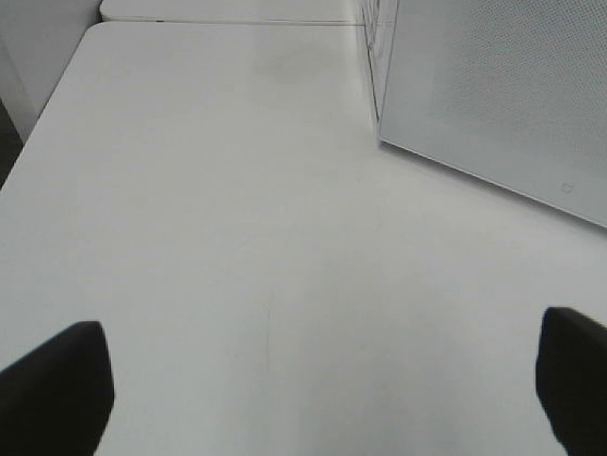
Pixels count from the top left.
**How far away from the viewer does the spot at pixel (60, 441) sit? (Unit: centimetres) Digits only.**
10.2

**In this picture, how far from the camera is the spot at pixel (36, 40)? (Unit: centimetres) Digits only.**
55.6

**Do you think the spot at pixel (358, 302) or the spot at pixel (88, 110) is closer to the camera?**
spot at pixel (358, 302)

